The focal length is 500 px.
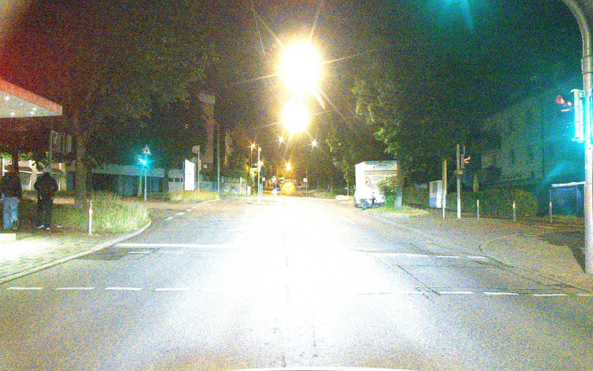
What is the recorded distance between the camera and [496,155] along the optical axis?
150ft

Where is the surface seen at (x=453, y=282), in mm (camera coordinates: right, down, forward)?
(2499, 1559, 8207)

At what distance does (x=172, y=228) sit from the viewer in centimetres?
1753

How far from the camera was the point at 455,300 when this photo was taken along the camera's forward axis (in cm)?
691

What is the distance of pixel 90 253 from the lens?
10.9m

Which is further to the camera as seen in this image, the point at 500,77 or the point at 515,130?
the point at 515,130

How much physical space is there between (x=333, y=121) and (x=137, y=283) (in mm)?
37958

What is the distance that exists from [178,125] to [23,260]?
40673 mm

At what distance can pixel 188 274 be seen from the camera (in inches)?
338

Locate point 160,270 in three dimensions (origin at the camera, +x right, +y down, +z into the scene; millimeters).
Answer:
(-2544, 1511, 9028)

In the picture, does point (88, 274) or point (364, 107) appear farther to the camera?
point (364, 107)

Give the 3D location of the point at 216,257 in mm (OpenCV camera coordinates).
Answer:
(-1784, 1519, 10557)

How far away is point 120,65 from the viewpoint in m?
18.8

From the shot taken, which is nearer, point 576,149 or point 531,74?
point 576,149

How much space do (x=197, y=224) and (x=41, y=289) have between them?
454 inches

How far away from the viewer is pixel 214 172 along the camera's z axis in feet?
261

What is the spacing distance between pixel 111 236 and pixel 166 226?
15.1ft

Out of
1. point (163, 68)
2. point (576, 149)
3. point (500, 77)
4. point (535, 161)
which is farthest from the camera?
point (535, 161)

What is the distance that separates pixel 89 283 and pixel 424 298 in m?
5.10

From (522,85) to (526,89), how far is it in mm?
603

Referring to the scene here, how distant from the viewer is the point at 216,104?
7362 cm

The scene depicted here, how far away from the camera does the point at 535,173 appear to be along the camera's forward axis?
3800 centimetres

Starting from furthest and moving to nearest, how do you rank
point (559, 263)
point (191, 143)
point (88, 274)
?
1. point (191, 143)
2. point (559, 263)
3. point (88, 274)
